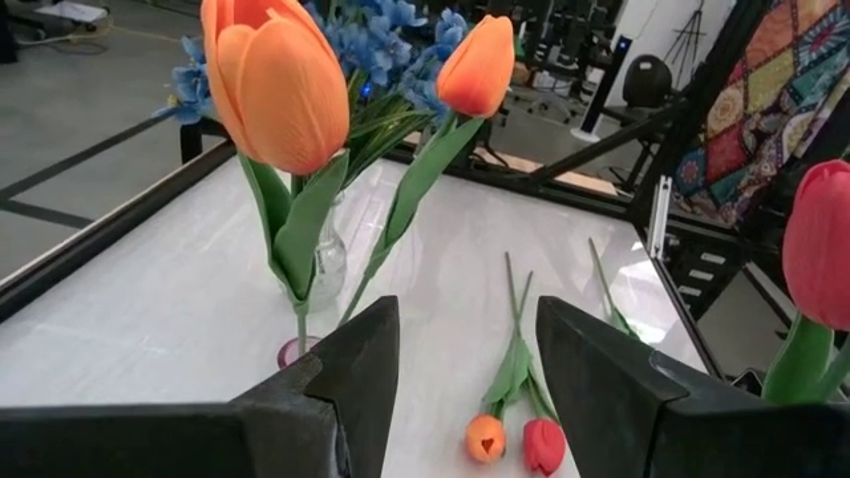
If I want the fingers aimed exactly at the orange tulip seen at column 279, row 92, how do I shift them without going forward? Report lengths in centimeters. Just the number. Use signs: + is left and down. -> [+4.4, -5.4]
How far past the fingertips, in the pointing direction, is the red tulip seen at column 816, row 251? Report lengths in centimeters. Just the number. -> 0.9
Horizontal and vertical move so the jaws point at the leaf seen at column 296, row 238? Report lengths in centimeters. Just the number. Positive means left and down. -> [+5.8, -0.4]
